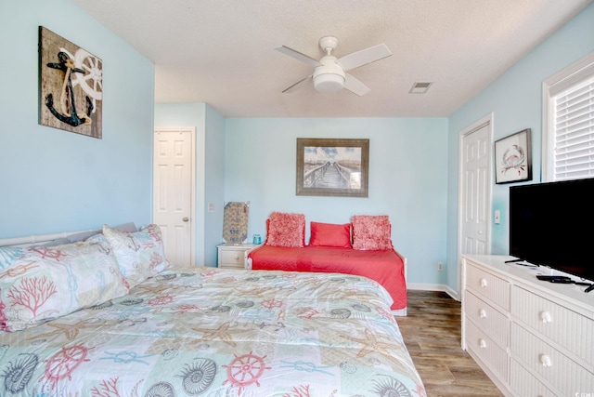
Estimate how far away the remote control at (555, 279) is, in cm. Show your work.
Opposite edges: (536, 278), (573, 280)
Physical size across the view ≈ 21.6 cm
Size in the image = √((573 − 536)² + (280 − 278)²) = 37 px
Focal length ≈ 260 px
Distance = focal length × physical size / size in the image = 260 × 21.6 / 37 = 151.8 cm
